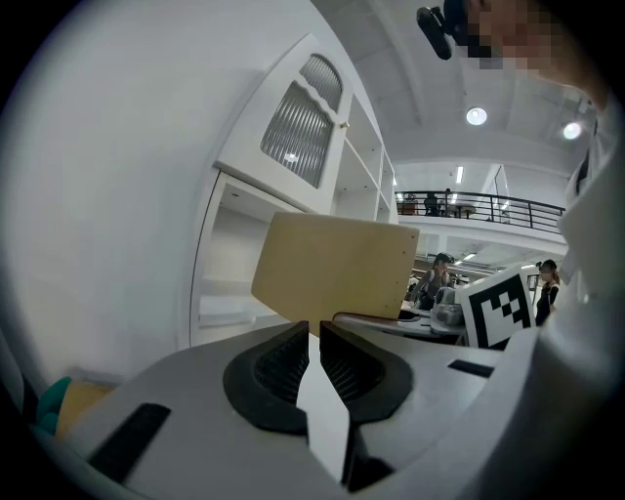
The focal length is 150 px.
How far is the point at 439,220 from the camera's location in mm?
3477

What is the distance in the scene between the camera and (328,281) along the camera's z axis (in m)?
0.167

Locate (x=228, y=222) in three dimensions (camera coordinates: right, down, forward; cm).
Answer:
(-27.2, -8.7, 42.6)

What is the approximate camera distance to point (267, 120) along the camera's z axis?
0.225 metres

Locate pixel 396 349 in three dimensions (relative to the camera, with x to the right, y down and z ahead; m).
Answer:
(0.043, 0.052, 0.062)

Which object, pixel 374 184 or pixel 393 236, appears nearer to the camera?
pixel 393 236

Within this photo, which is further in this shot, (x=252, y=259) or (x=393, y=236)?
(x=252, y=259)

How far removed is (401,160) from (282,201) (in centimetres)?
474.9

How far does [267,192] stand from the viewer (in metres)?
0.276

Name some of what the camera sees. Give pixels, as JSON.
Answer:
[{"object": "hall", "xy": [435, 278]}]

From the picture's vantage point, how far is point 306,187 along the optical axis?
1.076 ft

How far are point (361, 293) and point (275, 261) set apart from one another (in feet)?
0.421

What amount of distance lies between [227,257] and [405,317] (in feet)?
1.605

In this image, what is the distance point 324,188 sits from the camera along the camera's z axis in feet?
1.227

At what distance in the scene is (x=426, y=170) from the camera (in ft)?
11.367

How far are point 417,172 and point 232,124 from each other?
16.944ft

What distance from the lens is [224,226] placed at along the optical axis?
419 millimetres

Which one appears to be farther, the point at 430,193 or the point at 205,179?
the point at 430,193
